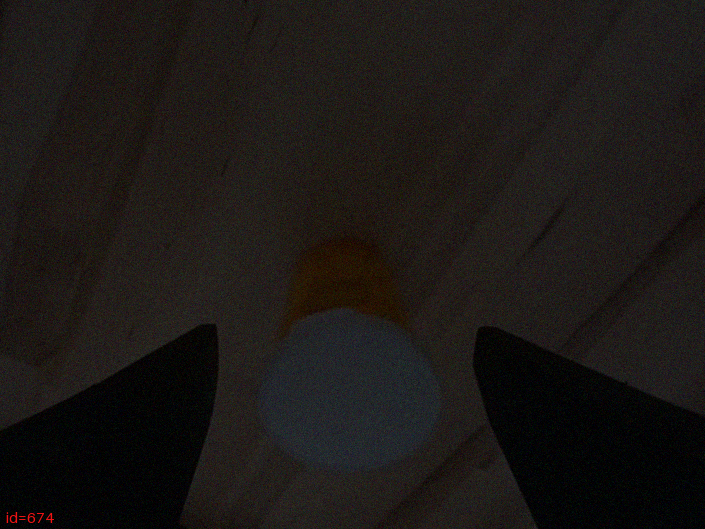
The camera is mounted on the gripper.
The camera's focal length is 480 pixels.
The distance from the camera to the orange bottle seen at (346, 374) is 0.108 m.
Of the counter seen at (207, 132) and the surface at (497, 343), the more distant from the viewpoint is the counter seen at (207, 132).
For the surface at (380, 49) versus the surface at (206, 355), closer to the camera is the surface at (206, 355).
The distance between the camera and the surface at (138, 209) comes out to 0.160 m.
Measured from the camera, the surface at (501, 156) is 0.160 m away.
